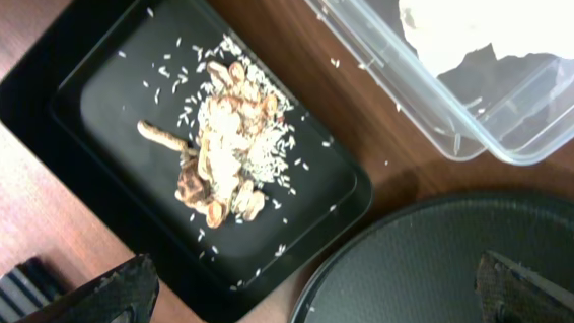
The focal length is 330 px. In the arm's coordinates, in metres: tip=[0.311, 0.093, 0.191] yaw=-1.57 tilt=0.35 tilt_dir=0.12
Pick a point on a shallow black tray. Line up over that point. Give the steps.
Shallow black tray: at (73, 99)
Spot straight below the gripper: (328, 168)
Offset right in the image ≈ -0.230 m
Offset up in the image ≈ 0.058 m
Image right, in the arm's axes = (cos(yaw), sin(yaw)) = (cos(-1.57), sin(-1.57)) = (0.001, -1.000)
Image up, in the arm's axes = (-sin(yaw), cos(yaw)) = (1.000, 0.001)
Move = offset right · image right + offset up · image up = -0.230 · (0.001, -1.000) + 0.058 · (1.000, 0.001) = (0.058, 0.230) m
Target = tip + move = (0.311, 0.093) + (0.058, 0.230) = (0.369, 0.323) m
Distance to move = √(0.058² + 0.230²) = 0.237 m
Already lined up (within 0.02 m)? 0.237 ≥ 0.02, so no
